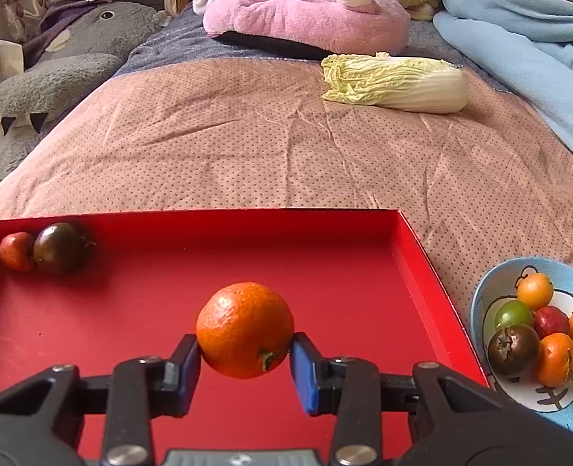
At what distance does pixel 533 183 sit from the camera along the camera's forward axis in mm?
400

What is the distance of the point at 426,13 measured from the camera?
107.1 cm

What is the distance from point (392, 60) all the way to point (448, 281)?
1.112 feet

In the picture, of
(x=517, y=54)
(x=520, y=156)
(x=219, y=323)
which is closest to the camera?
(x=219, y=323)

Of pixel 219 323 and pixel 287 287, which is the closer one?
pixel 219 323

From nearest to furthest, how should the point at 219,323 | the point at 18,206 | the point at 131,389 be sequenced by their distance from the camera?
the point at 131,389 < the point at 219,323 < the point at 18,206

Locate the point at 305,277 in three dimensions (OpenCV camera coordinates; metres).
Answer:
(0.013, 0.031, 0.277)

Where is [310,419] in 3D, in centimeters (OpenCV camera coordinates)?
(1.6, 10.3, 20.1)

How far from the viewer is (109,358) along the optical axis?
21.0 centimetres

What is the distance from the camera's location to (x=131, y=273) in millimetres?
259

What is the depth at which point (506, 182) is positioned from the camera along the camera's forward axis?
0.400 meters

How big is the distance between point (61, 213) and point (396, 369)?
29.1 centimetres

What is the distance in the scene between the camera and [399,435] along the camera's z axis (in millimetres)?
191

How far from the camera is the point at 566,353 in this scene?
0.698 ft

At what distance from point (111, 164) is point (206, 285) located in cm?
18.3

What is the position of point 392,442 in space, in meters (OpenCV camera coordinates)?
(0.061, 0.112, 0.187)

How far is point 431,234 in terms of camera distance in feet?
1.087

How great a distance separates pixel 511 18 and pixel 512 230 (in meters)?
0.679

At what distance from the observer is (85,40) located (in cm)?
99.9

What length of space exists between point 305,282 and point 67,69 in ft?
2.655

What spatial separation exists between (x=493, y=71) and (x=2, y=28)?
5.165 feet

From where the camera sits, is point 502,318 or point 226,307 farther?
point 502,318

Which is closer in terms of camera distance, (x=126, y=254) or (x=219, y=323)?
(x=219, y=323)
